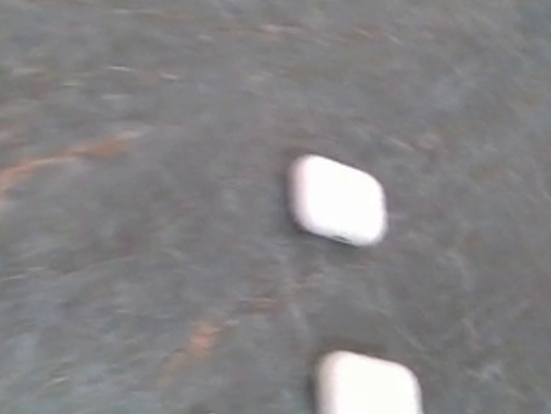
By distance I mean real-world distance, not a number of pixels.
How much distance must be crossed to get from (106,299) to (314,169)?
0.466ft

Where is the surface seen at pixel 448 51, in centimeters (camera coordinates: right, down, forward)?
(13.1, -12.1, 57.9)

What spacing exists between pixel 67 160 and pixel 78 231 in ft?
0.113

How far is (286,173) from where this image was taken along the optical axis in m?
0.413

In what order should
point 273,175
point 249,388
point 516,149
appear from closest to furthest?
point 249,388 → point 273,175 → point 516,149

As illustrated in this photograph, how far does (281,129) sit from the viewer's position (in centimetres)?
42.4

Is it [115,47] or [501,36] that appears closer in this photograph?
[115,47]

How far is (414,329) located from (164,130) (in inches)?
7.20

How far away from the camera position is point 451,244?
48.3cm

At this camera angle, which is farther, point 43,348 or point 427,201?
point 427,201

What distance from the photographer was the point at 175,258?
13.49 inches

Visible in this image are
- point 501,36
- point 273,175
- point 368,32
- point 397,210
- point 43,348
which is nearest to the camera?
point 43,348

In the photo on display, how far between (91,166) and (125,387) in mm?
102

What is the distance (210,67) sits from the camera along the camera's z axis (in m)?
0.409

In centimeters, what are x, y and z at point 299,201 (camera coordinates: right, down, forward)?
(1.2, -0.3, 39.4)

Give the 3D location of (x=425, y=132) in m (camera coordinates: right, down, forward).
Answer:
(0.101, -0.051, 0.516)

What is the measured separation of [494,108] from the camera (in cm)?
58.8

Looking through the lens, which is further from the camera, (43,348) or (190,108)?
(190,108)

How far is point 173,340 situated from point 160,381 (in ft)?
0.066

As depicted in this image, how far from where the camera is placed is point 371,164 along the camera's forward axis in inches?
18.27

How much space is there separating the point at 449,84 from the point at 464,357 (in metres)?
0.213

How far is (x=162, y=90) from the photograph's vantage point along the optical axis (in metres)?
0.378

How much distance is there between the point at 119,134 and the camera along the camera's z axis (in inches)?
13.78
